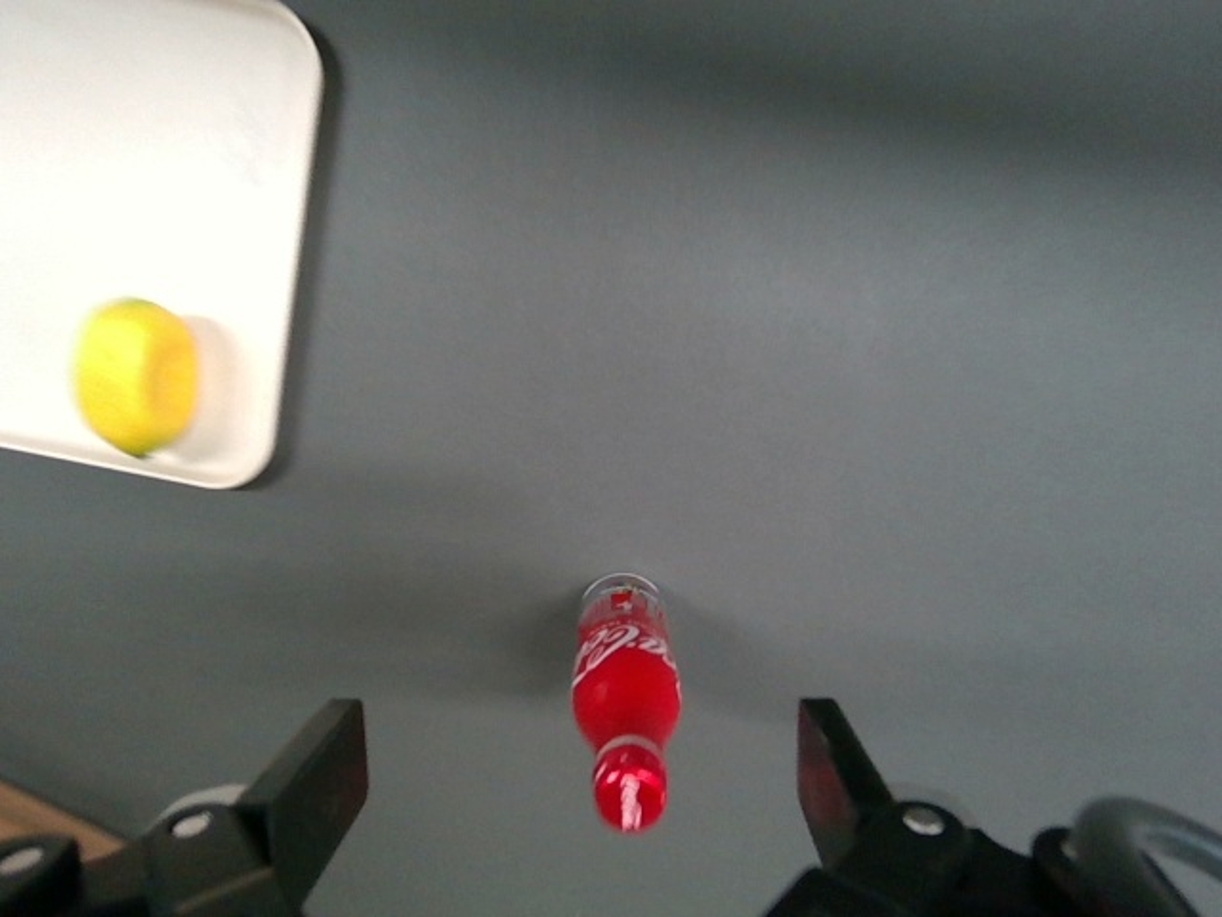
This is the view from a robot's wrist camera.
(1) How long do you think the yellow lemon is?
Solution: approx. 3.3 inches
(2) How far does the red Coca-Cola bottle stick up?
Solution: approx. 7.1 inches
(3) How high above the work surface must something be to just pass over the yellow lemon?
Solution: approx. 1.9 inches
